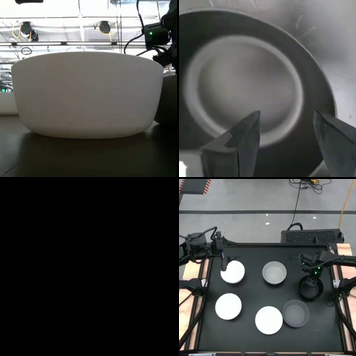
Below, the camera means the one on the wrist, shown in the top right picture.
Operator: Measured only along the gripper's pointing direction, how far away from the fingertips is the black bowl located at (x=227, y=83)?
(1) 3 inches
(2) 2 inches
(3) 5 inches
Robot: (1)
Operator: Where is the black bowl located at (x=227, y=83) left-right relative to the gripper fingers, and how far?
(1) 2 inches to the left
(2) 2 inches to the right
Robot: (1)
